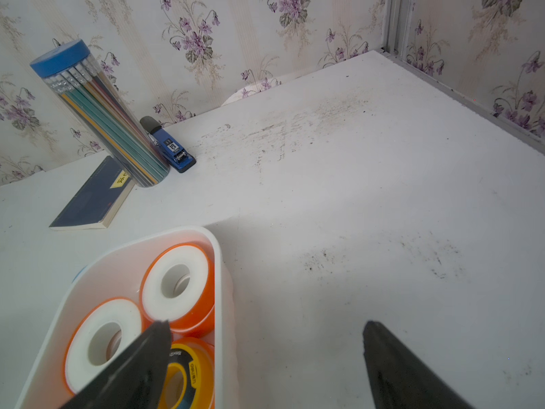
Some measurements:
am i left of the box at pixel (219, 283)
No

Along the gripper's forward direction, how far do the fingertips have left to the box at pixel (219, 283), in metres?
0.077

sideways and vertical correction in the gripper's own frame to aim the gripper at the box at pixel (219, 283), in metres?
0.035 left and 0.050 down

